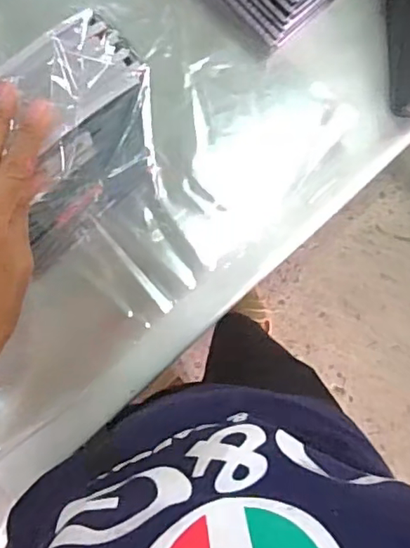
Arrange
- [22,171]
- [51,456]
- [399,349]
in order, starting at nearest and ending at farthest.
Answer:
1. [22,171]
2. [51,456]
3. [399,349]

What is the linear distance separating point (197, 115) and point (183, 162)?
0.048 metres

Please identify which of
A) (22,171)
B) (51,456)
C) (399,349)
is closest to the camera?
(22,171)

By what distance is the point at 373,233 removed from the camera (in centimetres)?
130.1

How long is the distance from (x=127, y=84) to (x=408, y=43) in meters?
0.301

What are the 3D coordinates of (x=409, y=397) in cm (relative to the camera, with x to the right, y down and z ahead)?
(45.4, 27.2, 126.9)

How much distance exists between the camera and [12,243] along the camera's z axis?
316 mm

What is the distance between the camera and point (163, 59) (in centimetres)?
52.3

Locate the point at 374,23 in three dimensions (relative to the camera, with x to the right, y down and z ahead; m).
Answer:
(0.164, -0.243, 0.538)

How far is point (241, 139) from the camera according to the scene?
1.702ft

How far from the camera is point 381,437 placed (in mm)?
1263

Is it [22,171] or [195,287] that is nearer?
[22,171]

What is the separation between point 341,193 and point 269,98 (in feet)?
0.371

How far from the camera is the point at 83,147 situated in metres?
0.352

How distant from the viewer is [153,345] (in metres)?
0.507

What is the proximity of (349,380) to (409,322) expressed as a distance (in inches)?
7.37

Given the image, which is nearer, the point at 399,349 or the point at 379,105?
the point at 379,105

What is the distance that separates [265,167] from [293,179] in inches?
1.16

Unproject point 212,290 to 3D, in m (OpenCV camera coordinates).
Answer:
(0.007, 0.014, 0.512)

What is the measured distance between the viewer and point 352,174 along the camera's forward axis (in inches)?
20.98

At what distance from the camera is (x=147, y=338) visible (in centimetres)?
50.7

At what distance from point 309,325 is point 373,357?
163 millimetres
